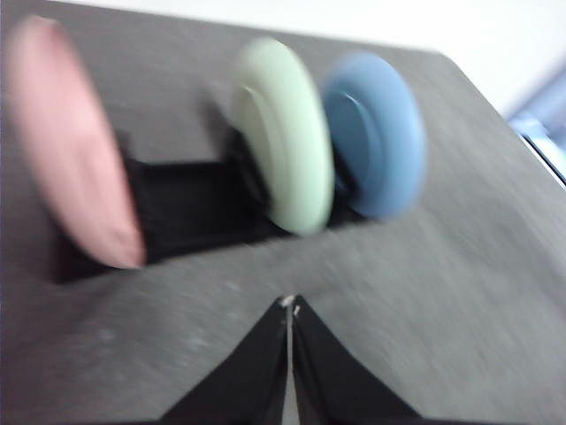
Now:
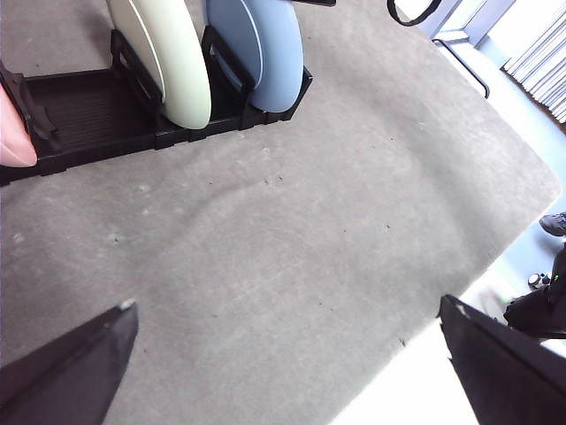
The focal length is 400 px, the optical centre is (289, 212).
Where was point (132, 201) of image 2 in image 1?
[221, 302]
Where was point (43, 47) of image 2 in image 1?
[160, 133]
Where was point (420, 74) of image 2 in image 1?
[516, 182]
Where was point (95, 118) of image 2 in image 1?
[198, 209]
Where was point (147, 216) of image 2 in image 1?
[231, 320]
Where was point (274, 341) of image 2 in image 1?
out of view
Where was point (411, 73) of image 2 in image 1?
[507, 179]
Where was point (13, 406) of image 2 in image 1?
on the gripper
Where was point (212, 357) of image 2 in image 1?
out of view
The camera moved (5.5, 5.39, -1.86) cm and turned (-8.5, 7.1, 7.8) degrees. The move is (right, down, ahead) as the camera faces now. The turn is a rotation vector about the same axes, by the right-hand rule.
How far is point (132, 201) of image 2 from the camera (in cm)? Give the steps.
Same point in image 1: (221, 302)
Lens distortion: small
With the camera's turn undone = (221, 302) rotated by (8.5, -7.1, -7.8) degrees = (180, 255)
Parallax in y = 255 - 201 = 54 px
Pixels from centre = 255 - 212 = 43 px
Depth = (focal length × move down - pixels from centre × move ahead) / parallax = (400 × 5.39 - 43 × (-1.86)) / 54 = (2156 - (-79.98)) / 54 = 2235.98 / 54 = 41.4 cm
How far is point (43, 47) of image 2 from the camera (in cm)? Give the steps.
Same point in image 1: (160, 133)
Lens distortion: small
With the camera's turn undone = (160, 133) rotated by (8.5, -7.1, -7.8) degrees = (81, 87)
Parallax in y = 87 - 47 = 40 px
Pixels from centre = 87 - 212 = -125 px
Depth = (focal length × move down - pixels from centre × move ahead) / parallax = (400 × 5.39 - (-125) × (-1.86)) / 40 = (2156 - 232.5) / 40 = 1923.5 / 40 = 48.1 cm
